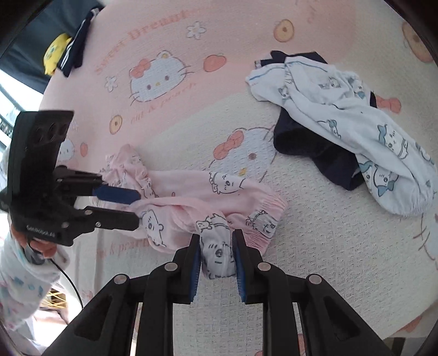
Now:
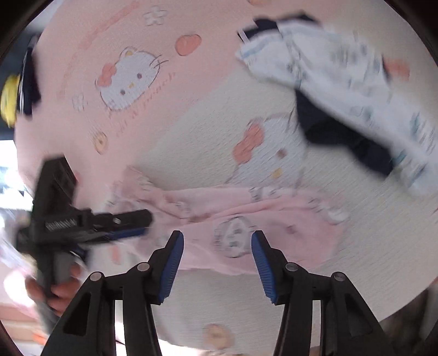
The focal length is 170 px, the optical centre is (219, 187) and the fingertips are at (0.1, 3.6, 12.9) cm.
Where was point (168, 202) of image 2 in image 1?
[144, 176]
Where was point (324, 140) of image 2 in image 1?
[292, 149]
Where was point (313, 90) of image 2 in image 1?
[294, 106]
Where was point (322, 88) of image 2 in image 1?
[301, 104]
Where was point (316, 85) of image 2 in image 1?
[297, 103]
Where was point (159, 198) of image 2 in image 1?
[139, 172]
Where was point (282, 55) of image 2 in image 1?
[278, 80]
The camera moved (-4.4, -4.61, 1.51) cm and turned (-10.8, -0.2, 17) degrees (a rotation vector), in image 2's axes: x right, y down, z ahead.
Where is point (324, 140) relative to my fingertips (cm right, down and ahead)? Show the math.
Same point in image 1: (292, 149)
Lens distortion: large, but it has little effect on this depth
Without the rotation = (292, 149) rotated by (10.8, 0.2, -17) degrees = (278, 92)
Parallax in y = 92 - 140 = -48 px
Pixels from centre = 92 - 187 = -95 px
Depth = (focal length * move down - pixels from centre * move ahead) / parallax = (170 * (-4.61) - (-95) * 1.51) / (-48) = (-783.7 - (-143.45)) / (-48) = -640.25 / (-48) = 13.3 cm
Right of the camera ~ 9.9 cm
Down from the camera ~ -4.4 cm
From the fingertips = (right, down, depth) - fingertips = (9.9, -4.4, 13.3) - (0.1, 3.6, 12.9) = (9.8, -8.0, 0.4) cm
Between the fingers? no
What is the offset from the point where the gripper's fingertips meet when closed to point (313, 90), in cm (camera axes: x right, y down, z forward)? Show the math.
Same point in image 1: (294, 106)
Lens distortion: too large to triangulate
Depth ~ 13.1 cm
Right of the camera ~ 9.6 cm
Down from the camera ~ -9.8 cm
From the fingertips = (right, down, depth) - fingertips = (9.6, -9.8, 13.1) - (0.1, 3.6, 12.9) = (9.5, -13.4, 0.2) cm
Between the fingers? no
